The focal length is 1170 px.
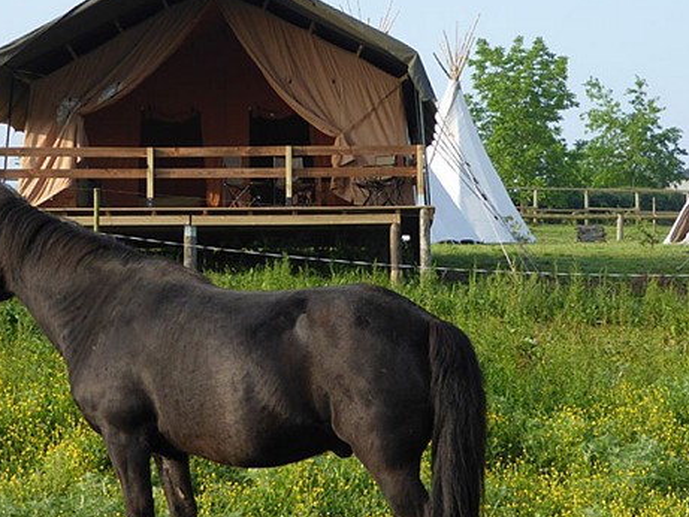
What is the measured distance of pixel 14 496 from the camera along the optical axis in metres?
8.06

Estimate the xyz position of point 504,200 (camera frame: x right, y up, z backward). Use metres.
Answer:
(4.27, 1.54, -31.19)

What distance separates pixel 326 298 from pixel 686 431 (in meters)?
5.03

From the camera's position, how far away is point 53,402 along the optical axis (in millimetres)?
9877

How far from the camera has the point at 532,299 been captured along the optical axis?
44.5 feet

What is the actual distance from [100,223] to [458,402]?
12077mm

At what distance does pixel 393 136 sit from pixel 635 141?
4314 cm

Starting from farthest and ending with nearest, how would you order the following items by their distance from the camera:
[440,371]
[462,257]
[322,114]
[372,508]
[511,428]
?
1. [462,257]
2. [322,114]
3. [511,428]
4. [372,508]
5. [440,371]

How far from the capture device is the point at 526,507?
7.79 meters

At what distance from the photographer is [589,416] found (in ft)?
32.6

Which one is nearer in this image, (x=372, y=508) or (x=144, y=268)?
(x=144, y=268)

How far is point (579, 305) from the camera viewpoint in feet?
44.3

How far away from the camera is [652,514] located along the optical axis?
7.40 meters

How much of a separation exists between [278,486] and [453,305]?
5625 mm

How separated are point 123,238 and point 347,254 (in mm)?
3336

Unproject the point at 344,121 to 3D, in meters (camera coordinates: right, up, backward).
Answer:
(0.00, 2.13, -18.34)

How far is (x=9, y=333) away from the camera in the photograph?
473 inches

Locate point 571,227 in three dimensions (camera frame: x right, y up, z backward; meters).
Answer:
(7.12, 0.97, -36.46)

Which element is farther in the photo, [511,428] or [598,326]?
[598,326]

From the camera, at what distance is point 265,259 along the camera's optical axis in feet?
57.7

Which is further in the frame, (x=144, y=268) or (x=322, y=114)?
(x=322, y=114)

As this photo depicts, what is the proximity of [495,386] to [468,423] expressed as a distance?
5.37 metres

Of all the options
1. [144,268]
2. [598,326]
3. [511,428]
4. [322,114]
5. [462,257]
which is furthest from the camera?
[462,257]
